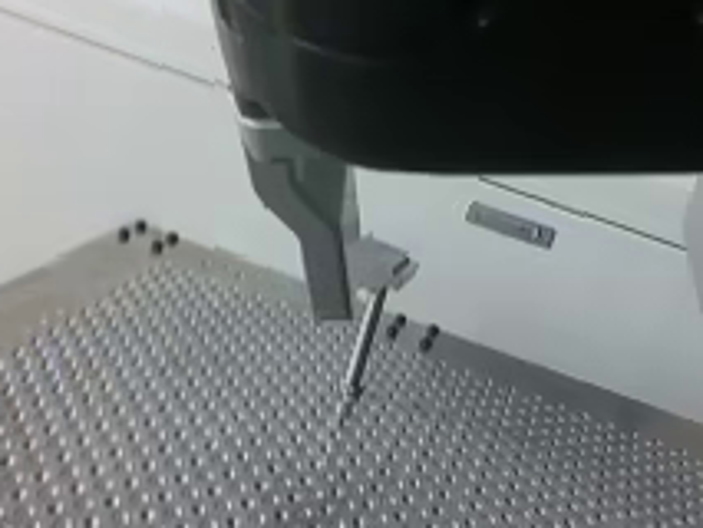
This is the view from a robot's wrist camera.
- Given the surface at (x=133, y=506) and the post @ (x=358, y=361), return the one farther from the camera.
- The post @ (x=358, y=361) is the more distant one.
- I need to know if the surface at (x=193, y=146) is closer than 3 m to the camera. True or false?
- true
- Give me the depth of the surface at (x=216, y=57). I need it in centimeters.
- It's roughly 141.2 cm from the lens.
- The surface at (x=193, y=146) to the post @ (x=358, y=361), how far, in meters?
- Roughly 0.728 m.
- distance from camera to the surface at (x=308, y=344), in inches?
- Somewhere near 30.3 in.
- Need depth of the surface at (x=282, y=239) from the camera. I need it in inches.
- Roughly 54.0 in.
